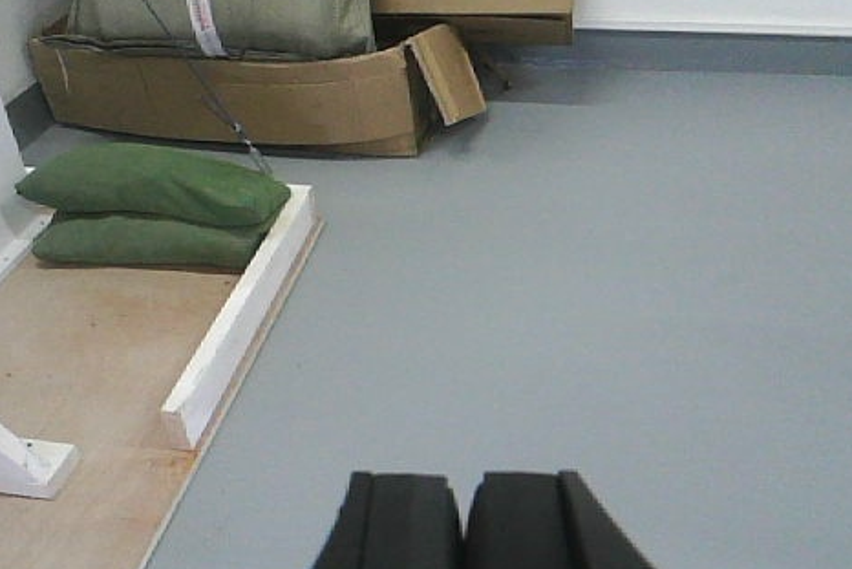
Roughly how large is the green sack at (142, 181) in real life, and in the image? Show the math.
Actual span ≈ 46.4 cm
Endpoints: (35, 171), (288, 195)
Apparent span = √((288 - 35)² + (195 - 171)²) = 254 px
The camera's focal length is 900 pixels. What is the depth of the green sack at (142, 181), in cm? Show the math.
Distance from the camera = focal length · actual span / apparent span = 900 · 46.4 / 254 = 164.4 cm
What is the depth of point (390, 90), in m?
1.973
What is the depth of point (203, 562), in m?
1.185
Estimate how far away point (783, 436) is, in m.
1.337
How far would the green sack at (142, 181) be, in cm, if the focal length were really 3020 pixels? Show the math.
Distance from the camera = focal length · actual span / apparent span = 3020 · 46.4 / 254 = 551.7 cm
